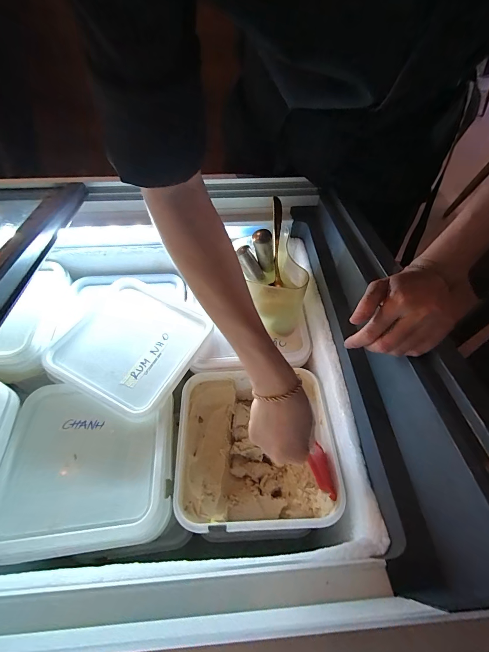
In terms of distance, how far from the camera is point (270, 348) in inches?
12.33

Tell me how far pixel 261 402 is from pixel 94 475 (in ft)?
0.90

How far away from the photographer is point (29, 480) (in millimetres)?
409

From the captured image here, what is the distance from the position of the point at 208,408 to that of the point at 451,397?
1.193ft

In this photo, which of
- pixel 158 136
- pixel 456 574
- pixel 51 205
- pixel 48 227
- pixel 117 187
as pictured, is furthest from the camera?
pixel 117 187

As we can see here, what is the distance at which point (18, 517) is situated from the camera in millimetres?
376

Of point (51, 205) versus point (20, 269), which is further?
point (51, 205)

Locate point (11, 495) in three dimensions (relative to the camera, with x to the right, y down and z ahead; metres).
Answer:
(-0.307, 0.223, 0.394)

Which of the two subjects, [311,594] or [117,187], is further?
[117,187]

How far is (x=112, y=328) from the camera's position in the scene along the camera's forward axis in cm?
54.4

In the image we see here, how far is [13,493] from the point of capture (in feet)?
1.30

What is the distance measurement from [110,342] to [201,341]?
0.16 m

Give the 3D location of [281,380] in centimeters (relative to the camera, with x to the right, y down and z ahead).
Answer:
(3.8, 5.6, 31.2)

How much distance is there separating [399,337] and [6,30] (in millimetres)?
1630

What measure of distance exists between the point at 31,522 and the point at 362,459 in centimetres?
41.5

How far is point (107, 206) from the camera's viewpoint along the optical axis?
0.56 m

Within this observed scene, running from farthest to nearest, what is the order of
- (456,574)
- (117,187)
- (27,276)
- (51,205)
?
1. (117,187)
2. (51,205)
3. (27,276)
4. (456,574)

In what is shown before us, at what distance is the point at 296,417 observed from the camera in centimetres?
32.4

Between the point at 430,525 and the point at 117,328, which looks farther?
the point at 117,328

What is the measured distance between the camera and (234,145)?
18.42 inches

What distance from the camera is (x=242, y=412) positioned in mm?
559

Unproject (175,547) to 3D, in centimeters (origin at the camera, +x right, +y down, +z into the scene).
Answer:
(-12.7, 40.7, 55.0)

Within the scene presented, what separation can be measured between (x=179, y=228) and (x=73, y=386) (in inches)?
13.96
